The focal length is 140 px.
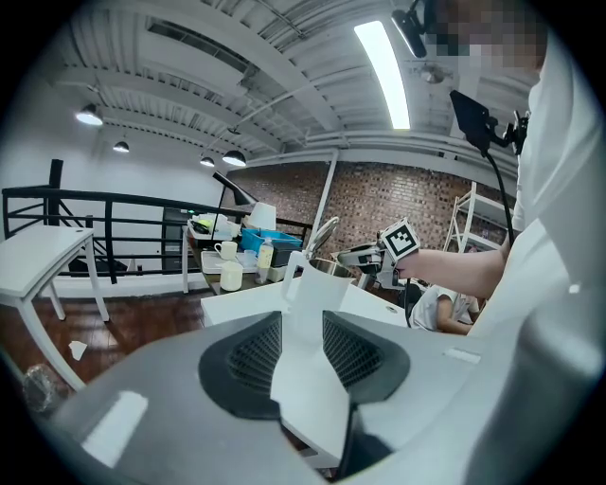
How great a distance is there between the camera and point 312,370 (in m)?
0.281

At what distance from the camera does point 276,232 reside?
1323mm

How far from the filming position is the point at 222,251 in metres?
0.732

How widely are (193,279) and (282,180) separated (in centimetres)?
307.9

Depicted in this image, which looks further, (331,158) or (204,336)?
(331,158)

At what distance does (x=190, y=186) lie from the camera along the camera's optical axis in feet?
14.587

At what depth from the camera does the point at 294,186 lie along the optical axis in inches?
131.48

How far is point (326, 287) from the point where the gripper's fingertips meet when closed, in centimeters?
24.8

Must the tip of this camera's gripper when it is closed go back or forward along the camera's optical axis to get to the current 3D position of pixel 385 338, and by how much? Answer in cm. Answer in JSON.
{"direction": "back", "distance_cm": 4.7}

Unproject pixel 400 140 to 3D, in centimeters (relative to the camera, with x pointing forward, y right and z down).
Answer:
(161.6, 142.4, -150.3)

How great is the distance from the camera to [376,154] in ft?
7.112

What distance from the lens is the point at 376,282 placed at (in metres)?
2.209

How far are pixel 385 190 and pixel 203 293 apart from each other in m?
3.048

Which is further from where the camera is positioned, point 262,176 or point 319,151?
point 262,176

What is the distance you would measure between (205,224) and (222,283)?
23.40 inches

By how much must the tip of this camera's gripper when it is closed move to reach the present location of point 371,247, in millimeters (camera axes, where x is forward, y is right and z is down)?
(230, 163, -39)

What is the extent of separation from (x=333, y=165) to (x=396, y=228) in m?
2.739

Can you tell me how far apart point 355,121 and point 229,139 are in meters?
4.043

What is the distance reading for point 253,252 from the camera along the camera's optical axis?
75.7cm

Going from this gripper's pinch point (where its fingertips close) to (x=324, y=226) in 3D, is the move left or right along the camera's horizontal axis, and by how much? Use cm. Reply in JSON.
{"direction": "right", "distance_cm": 4.2}

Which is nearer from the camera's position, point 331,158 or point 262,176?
point 331,158

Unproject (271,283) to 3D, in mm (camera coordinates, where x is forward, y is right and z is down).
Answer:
(661, -155, 200)

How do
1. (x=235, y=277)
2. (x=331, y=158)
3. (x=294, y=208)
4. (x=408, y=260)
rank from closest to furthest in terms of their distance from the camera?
1. (x=408, y=260)
2. (x=235, y=277)
3. (x=331, y=158)
4. (x=294, y=208)

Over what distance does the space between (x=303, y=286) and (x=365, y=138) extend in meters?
2.603

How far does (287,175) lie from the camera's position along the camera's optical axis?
3510 mm

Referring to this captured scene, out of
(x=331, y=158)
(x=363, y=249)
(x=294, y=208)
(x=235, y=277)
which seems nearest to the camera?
(x=363, y=249)

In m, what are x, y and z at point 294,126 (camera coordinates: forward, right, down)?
(2.280, -0.185, -2.198)
